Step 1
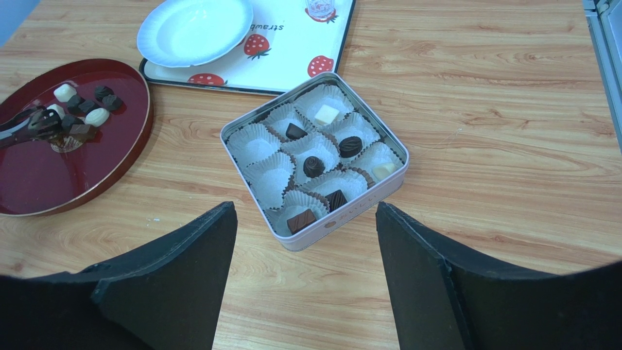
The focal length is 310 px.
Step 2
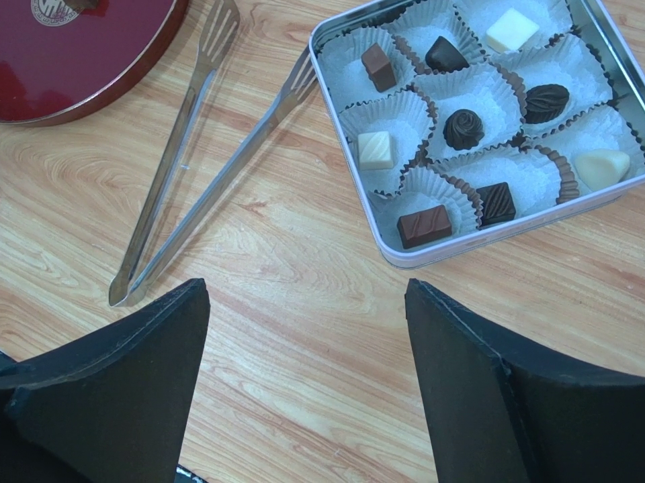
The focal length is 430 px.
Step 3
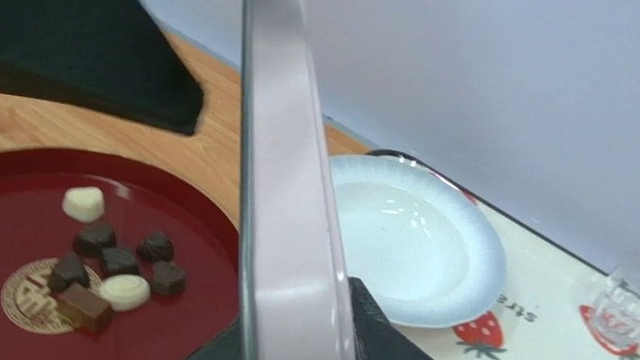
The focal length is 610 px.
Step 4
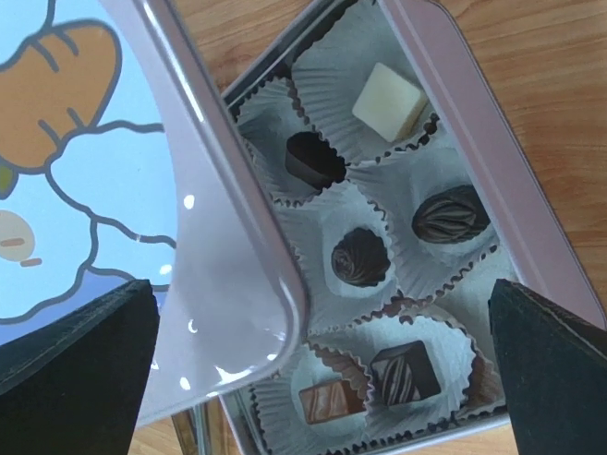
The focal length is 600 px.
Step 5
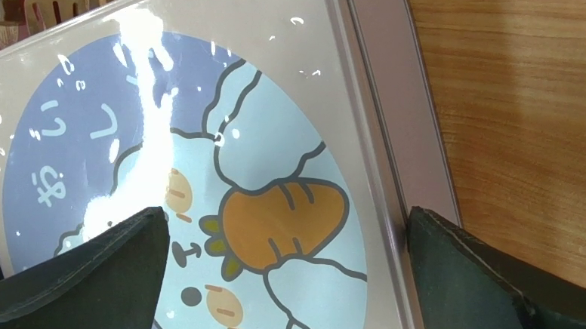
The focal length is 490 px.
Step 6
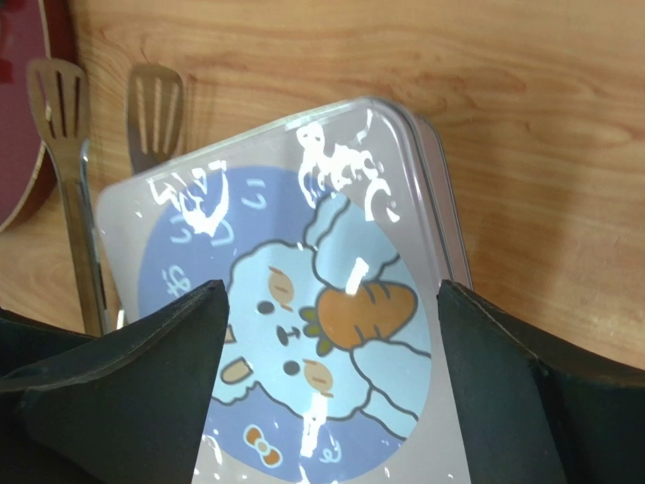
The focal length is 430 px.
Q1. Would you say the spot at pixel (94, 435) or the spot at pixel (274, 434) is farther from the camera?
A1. spot at pixel (274, 434)

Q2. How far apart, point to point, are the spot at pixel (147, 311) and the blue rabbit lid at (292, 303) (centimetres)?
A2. 9.3

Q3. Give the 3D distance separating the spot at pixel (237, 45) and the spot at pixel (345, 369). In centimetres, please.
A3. 20.3

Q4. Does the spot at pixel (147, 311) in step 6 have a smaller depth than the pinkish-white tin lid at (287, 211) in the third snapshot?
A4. no

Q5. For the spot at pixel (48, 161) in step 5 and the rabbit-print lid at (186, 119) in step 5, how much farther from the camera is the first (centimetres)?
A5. 3.8

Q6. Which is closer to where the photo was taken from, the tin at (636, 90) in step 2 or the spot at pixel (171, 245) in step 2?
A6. tin at (636, 90) in step 2

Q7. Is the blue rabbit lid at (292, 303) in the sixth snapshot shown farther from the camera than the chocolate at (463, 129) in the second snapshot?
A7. no

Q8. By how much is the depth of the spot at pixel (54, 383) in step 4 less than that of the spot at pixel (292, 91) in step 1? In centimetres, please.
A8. 33.4

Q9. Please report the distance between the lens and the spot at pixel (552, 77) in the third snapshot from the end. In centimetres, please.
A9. 24.0

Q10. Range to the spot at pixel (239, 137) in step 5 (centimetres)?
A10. 16.1

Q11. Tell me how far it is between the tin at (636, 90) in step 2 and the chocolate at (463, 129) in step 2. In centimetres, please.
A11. 10.4

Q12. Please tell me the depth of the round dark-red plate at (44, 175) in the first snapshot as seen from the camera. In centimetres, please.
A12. 48.8

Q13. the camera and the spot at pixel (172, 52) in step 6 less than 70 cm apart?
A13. yes

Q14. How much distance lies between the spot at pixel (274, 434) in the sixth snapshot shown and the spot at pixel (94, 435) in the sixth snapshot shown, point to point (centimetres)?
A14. 16.8

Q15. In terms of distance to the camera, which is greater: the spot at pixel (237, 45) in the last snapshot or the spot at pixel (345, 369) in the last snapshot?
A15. spot at pixel (237, 45) in the last snapshot

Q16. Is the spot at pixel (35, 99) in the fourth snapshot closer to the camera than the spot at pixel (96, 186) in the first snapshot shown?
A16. yes

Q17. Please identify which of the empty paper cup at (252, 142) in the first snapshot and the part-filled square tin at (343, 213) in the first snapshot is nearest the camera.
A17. part-filled square tin

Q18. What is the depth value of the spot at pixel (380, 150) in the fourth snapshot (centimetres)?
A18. 27.2

